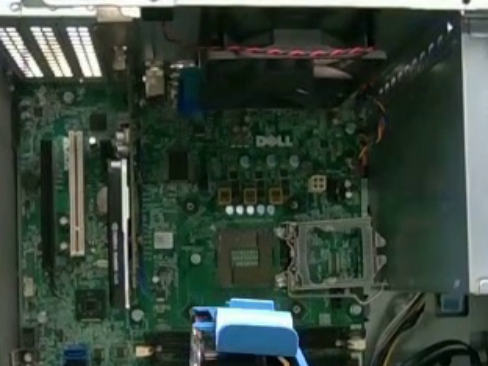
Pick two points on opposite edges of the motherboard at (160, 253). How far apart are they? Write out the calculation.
Physical size ≈ 24.7 cm
Opposite edges: (20, 256), (375, 249)
Size in pixels = √((375 - 20)² + (256 - 249)²) = 355 px
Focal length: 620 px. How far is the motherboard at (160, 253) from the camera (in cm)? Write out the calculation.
Distance from the camera = focal length × physical size / size in pixels = 620 × 24.7 / 355 = 43.1 cm
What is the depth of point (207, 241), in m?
0.441
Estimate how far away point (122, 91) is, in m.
0.435
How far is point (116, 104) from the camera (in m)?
0.436
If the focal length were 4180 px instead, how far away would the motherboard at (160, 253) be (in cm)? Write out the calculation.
Distance from the camera = focal length × physical size / size in pixels = 4180 × 24.7 / 355 = 290.8 cm
